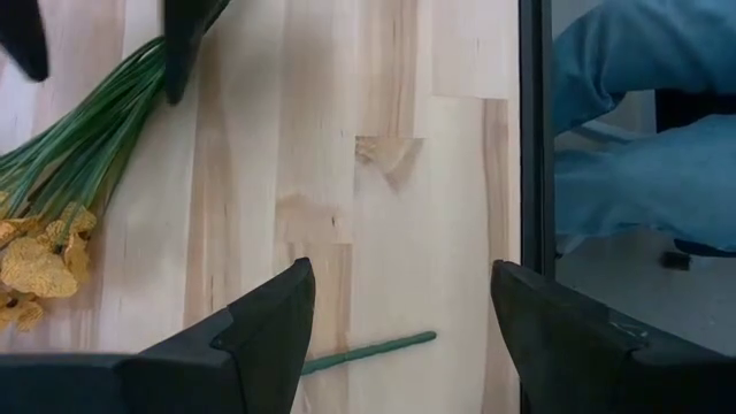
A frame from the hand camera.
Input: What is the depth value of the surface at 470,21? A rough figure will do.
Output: 0.22 meters.
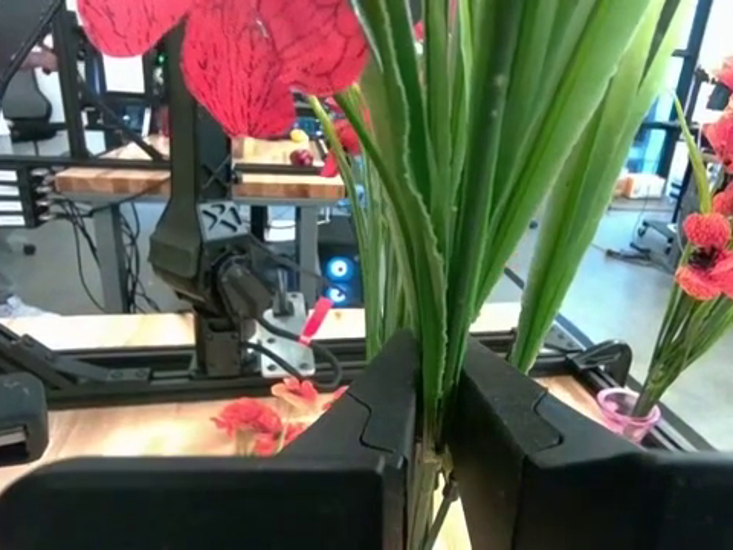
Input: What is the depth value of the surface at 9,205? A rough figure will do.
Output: 1.40 meters.
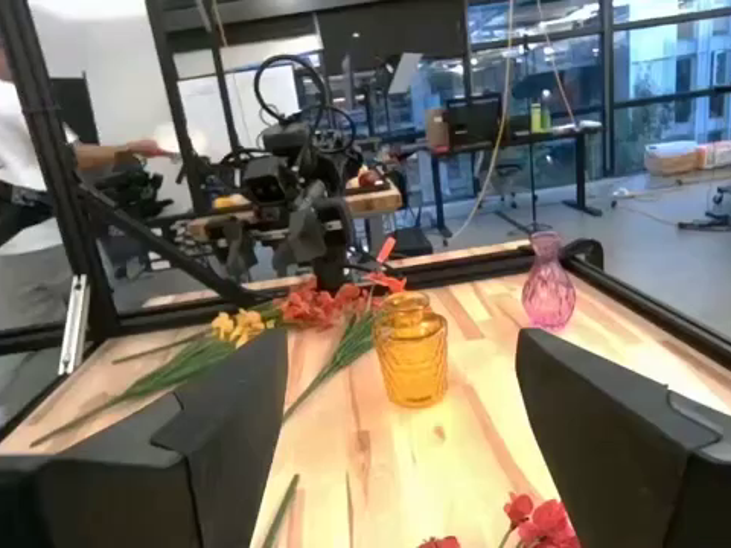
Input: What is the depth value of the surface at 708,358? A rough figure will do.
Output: 0.45 meters.
